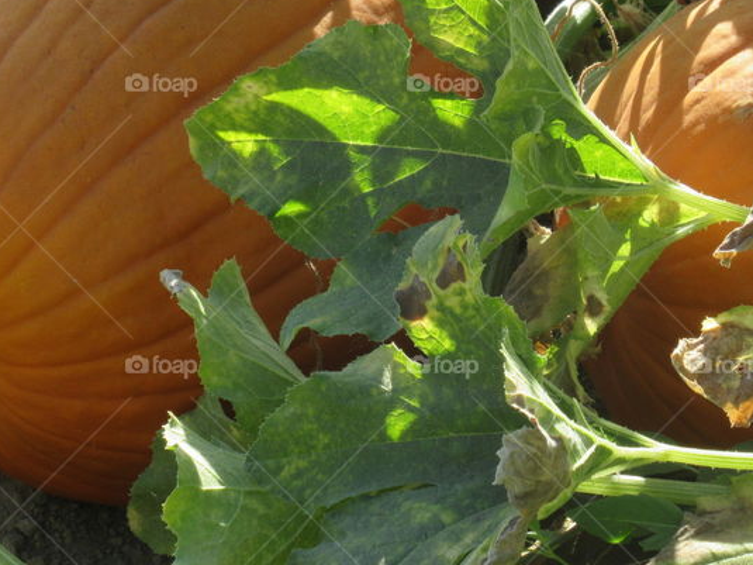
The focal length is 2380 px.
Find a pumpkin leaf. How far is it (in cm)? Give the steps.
Position in the image: (407, 130)
Edge pixels: (204, 172), (563, 71)
Apparent size = √((563 − 204)² + (172 − 71)²) = 373 px
Physical size ≈ 18.7 cm
Distance from the camera = focal length × physical size / apparent size = 2380 × 18.7 / 373 = 119.3 cm
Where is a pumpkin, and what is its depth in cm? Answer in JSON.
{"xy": [82, 147], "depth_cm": 130.1}
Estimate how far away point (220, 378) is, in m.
1.178
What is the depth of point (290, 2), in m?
1.329
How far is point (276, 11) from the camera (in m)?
1.325
